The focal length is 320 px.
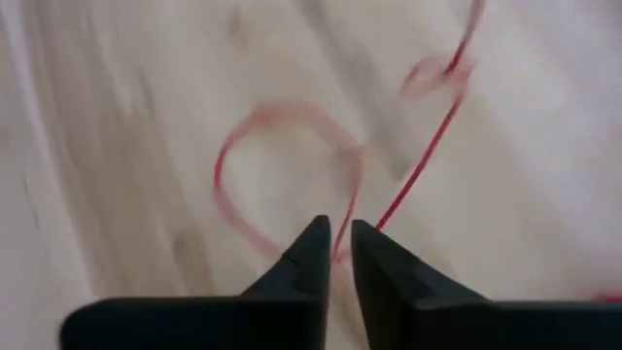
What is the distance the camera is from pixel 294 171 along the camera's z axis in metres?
0.184

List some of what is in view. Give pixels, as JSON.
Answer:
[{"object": "cord", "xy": [418, 166]}]

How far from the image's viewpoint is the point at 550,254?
195 millimetres

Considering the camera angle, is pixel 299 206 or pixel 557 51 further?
pixel 557 51

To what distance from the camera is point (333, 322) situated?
161 millimetres

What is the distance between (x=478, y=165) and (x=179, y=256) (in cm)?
19.0

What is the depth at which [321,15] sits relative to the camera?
22.6 centimetres

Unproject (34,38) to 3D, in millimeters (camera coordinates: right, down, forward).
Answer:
(-163, -81, 183)

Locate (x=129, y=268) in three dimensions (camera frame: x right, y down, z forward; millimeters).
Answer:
(-89, 45, 153)

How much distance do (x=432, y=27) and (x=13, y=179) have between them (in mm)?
283

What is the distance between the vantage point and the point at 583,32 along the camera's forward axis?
0.272 meters

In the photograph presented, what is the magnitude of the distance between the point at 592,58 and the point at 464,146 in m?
0.163

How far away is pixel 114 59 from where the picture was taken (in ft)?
0.616

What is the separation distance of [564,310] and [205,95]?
0.192 metres

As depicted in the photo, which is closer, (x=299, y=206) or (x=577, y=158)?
(x=299, y=206)

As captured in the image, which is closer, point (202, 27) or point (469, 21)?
point (202, 27)

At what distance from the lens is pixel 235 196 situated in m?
0.173

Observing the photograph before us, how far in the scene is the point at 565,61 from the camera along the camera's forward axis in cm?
25.6
